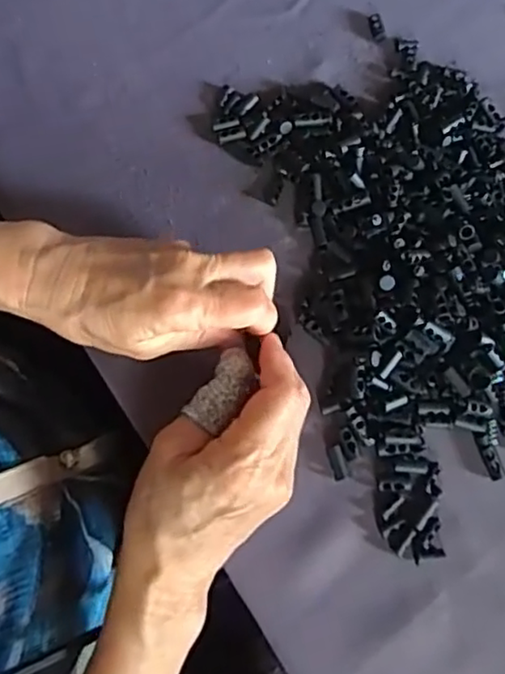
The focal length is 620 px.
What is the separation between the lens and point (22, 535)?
0.345 meters

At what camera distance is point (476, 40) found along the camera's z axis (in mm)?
397

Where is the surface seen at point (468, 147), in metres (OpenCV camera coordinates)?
(0.141, -0.125, 0.376)

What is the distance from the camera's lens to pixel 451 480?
1.198ft

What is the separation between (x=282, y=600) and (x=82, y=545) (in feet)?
0.379

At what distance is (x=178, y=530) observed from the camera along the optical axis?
313 mm

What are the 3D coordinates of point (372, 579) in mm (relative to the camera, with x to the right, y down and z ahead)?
(66, 120, 361)

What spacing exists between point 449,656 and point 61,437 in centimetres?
24.4

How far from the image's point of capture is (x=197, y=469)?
1.014 feet

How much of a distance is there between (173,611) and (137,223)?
20.9cm

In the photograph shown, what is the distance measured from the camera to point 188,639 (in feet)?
1.115

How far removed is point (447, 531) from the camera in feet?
1.184

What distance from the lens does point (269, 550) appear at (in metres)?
0.370

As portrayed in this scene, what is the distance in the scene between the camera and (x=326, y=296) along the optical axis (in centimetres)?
37.1

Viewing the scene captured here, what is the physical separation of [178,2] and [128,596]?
358 millimetres

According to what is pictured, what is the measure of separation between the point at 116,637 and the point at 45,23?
0.371 meters

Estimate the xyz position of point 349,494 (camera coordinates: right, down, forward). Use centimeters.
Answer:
(5.6, 8.0, 36.7)

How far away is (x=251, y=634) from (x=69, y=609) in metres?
0.193
